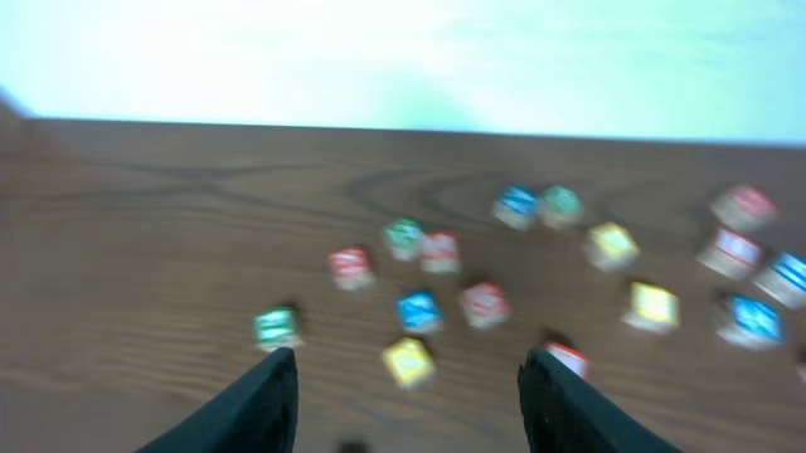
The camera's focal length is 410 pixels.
Query: Would pulling the pineapple-picture cube at column 650, row 315 toward the umbrella cube at column 516, row 205 mean dragging it to the right in the image?
Result: No
Query: If you scanned the image starting at its right edge, which would you reach last, the umbrella cube at column 516, row 205 or the pineapple-picture cube at column 650, row 315?
Result: The umbrella cube
